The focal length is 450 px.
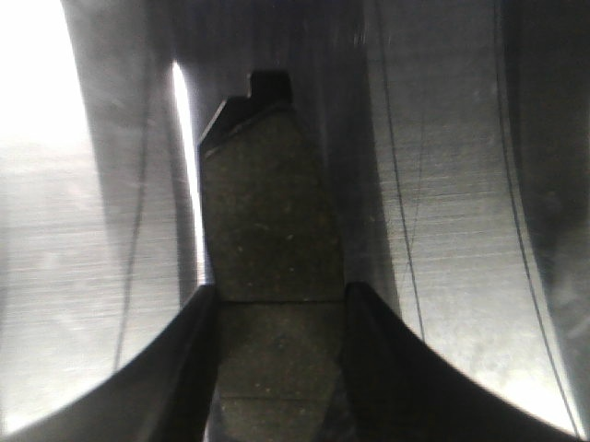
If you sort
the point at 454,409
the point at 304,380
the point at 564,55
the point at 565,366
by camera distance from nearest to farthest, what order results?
the point at 454,409
the point at 304,380
the point at 564,55
the point at 565,366

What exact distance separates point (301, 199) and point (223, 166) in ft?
0.093

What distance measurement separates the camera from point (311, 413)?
12.0 cm

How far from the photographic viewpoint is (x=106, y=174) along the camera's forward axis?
0.747ft

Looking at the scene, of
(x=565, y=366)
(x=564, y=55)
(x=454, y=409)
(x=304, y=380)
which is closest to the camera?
(x=454, y=409)

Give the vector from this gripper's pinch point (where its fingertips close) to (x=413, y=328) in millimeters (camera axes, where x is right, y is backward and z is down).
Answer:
(63, -102, 32)

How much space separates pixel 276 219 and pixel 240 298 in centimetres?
1.7

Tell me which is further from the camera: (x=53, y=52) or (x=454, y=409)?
(x=53, y=52)

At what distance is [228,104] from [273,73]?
0.119 meters

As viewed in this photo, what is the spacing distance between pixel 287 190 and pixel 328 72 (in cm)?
13.9

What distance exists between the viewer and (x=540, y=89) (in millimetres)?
215

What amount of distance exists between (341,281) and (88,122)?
18.6 cm

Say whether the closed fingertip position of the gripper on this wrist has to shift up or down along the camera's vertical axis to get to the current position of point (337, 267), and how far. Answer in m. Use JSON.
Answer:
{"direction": "up", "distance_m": 0.018}

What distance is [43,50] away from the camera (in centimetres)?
22.0

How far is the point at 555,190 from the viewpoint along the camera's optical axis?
22.1cm

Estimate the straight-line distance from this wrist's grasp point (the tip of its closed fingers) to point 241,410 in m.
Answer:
0.027

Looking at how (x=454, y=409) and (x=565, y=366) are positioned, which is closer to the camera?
(x=454, y=409)

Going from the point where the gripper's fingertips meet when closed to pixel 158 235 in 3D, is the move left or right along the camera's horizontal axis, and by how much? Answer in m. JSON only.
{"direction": "left", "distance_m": 0.062}

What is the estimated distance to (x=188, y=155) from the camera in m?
0.225

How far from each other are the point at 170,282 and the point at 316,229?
155mm

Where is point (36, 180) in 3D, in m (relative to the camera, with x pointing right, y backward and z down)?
(-0.124, -0.229, -0.010)

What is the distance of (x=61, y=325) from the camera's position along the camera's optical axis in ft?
0.785

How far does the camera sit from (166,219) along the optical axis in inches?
8.81

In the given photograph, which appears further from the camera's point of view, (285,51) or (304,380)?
(285,51)

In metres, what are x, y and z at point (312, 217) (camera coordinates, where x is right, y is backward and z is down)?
(0.005, -0.087, 0.003)

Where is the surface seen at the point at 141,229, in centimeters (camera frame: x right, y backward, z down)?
(-7.0, -22.3, 1.4)

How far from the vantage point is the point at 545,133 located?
0.218 metres
